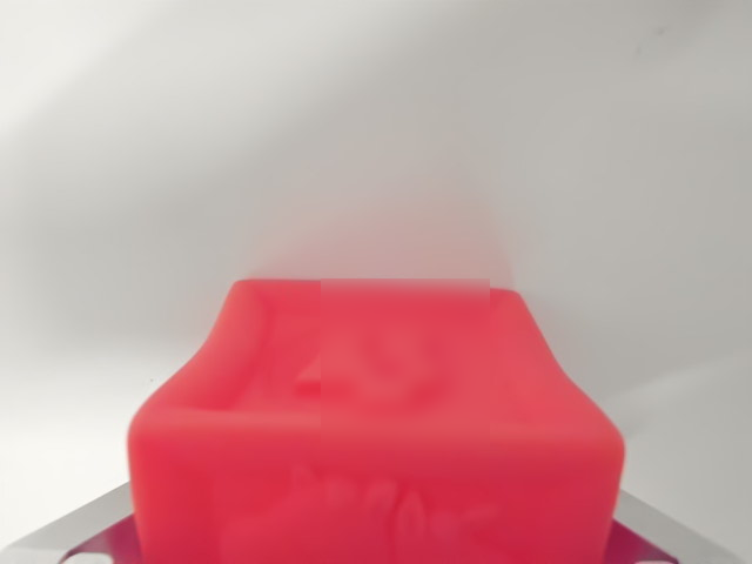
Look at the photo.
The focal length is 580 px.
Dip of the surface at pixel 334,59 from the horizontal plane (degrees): 0 deg
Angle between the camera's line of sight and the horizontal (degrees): 74 deg
